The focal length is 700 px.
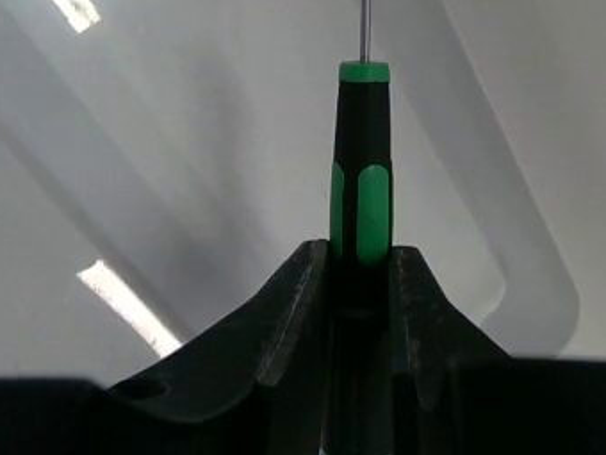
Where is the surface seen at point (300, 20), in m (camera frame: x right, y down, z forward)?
(-0.001, -0.058, 0.192)

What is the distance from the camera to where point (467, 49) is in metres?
0.220

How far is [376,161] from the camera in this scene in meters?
0.129

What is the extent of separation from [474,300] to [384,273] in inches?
5.08

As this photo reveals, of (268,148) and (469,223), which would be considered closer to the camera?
(268,148)

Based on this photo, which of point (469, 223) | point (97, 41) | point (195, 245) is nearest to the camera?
point (97, 41)

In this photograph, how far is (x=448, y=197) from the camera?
0.759ft

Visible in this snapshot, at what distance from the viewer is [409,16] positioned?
0.676 ft

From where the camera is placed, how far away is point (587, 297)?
28.4 centimetres

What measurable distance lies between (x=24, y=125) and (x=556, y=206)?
0.188m

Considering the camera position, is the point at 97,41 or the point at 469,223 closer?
the point at 97,41

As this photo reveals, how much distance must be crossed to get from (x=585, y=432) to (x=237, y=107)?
167 mm

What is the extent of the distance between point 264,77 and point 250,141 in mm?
18

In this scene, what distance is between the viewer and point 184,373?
8.3cm

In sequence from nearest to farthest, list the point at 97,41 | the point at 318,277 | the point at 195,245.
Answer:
the point at 318,277
the point at 97,41
the point at 195,245

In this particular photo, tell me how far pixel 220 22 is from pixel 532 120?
4.80 inches

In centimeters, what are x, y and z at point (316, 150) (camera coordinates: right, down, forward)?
(0.4, -2.3, 20.5)

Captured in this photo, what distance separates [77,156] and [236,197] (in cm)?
4.3

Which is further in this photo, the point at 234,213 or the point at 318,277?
the point at 234,213

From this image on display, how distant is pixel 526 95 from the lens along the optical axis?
239 mm

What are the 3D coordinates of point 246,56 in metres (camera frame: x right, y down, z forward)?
(-0.015, -0.046, 0.188)

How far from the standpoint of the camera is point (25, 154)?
17.0 centimetres

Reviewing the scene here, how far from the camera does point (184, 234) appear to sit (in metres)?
0.193
